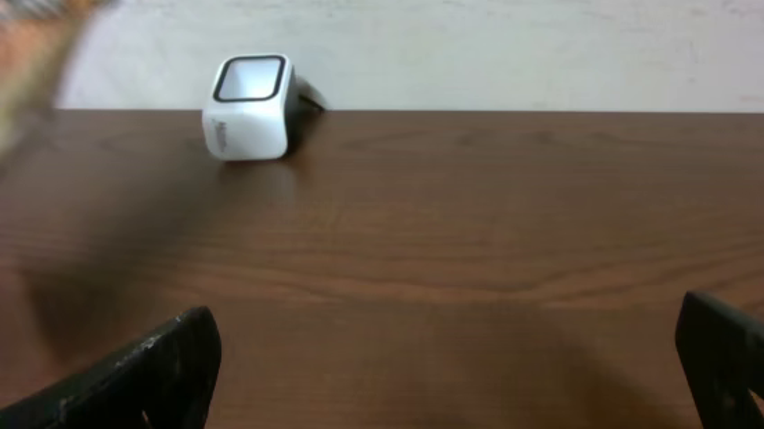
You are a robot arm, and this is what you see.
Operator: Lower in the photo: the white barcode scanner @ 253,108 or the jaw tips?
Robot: The jaw tips.
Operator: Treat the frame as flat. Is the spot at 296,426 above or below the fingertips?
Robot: Below.
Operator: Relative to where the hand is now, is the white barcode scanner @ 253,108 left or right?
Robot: Left.
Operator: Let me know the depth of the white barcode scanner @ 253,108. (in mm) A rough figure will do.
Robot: Roughly 465 millimetres.
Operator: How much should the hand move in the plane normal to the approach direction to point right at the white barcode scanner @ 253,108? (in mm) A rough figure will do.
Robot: 195 millimetres to the left and 56 millimetres down.
